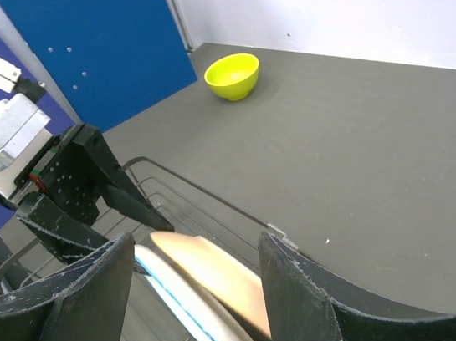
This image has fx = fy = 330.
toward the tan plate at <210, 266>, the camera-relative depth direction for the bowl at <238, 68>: closer
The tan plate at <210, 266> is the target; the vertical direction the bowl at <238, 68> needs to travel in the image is down.
